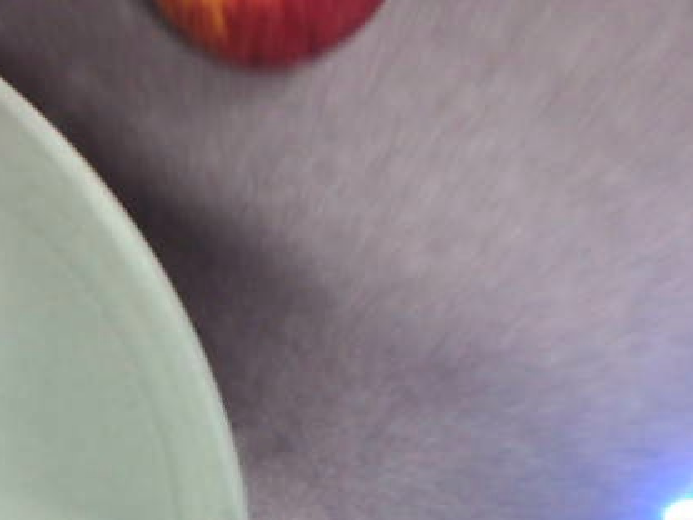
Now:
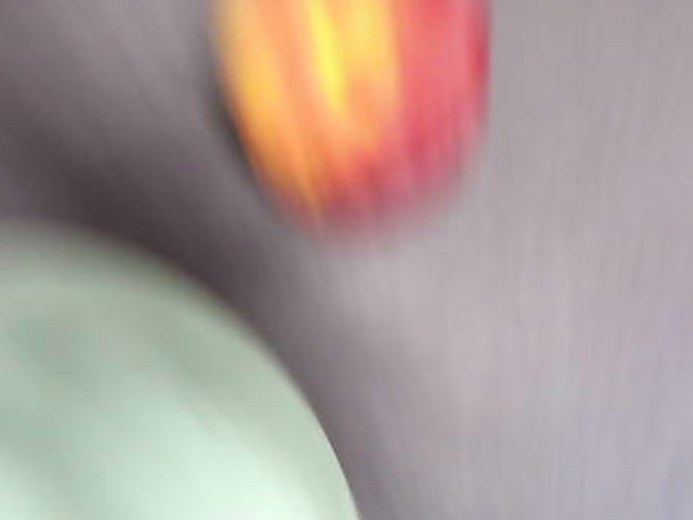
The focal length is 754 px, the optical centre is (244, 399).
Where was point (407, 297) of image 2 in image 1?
[332, 103]
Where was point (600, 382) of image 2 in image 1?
[557, 182]
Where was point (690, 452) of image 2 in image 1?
[659, 253]
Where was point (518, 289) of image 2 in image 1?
[460, 80]
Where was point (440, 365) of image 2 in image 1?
[375, 181]
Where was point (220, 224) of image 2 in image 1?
[107, 34]
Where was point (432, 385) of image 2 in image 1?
[367, 206]
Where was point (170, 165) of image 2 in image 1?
out of view
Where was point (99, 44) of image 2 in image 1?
out of view
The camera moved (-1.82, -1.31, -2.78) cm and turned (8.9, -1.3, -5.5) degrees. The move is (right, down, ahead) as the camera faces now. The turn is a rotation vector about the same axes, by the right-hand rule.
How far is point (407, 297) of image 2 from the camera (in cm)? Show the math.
Match in image 1: (332, 103)
Lens distortion: small
Corrected for the turn = (332, 103) rotated by (-8.9, 1.3, 5.5) degrees = (366, 240)
Shift in y = 240 - 297 = -57 px
Pixels from centre = 240 - 399 = -159 px
Depth = (focal length * move down - pixels from centre * move ahead) / shift = (754 * (-1.31) - (-159) * (-2.78)) / (-57) = (-987.74 - 442.02) / (-57) = -1429.76 / (-57) = 25.1 cm
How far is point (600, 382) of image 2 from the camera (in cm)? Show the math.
Match in image 1: (557, 182)
Lens distortion: small
Corrected for the turn = (557, 182) rotated by (-8.9, 1.3, 5.5) degrees = (581, 333)
Shift in y = 333 - 382 = -49 px
Pixels from centre = 333 - 399 = -66 px
Depth = (focal length * move down - pixels from centre * move ahead) / shift = (754 * (-1.31) - (-66) * (-2.78)) / (-49) = (-987.74 - 183.48) / (-49) = -1171.22 / (-49) = 23.9 cm
